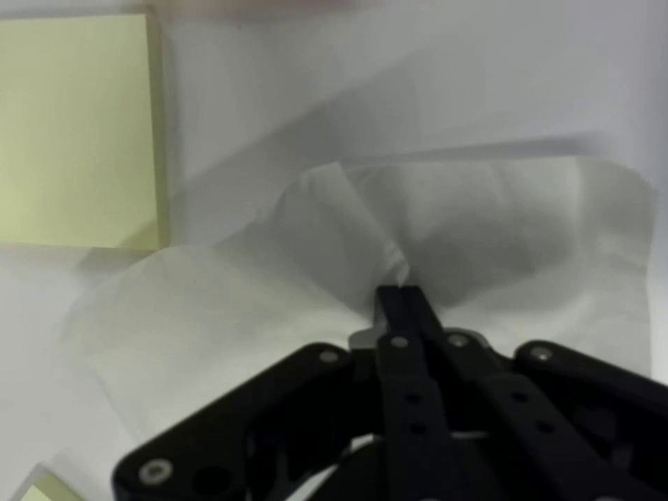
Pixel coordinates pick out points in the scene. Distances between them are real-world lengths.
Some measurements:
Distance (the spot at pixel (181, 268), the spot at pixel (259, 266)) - 30 mm
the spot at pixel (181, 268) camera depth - 176 mm
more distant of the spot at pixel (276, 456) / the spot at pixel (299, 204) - the spot at pixel (299, 204)
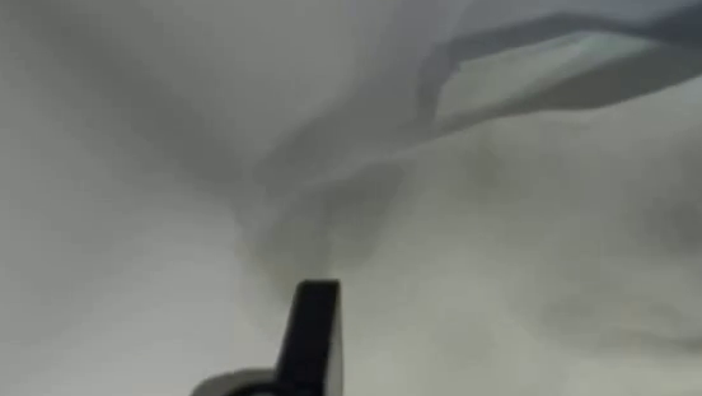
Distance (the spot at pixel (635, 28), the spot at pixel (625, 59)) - 5 mm
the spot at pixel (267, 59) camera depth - 170 mm
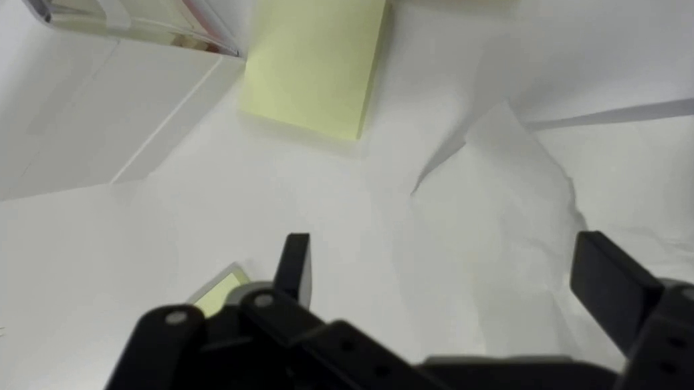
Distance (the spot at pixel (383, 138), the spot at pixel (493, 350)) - 133 mm
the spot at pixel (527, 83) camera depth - 243 mm
